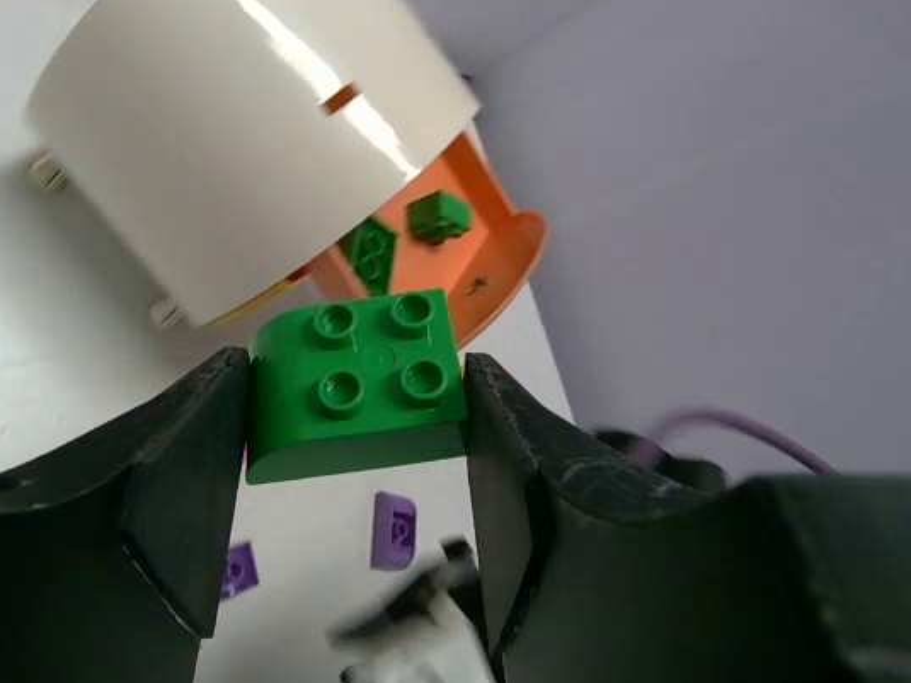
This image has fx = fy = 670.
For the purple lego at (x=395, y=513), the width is 4 cm.
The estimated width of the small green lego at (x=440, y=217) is 3 cm.
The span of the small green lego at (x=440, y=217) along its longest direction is 4 cm.
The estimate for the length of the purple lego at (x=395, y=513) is 6 cm.
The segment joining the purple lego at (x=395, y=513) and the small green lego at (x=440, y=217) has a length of 28 cm.
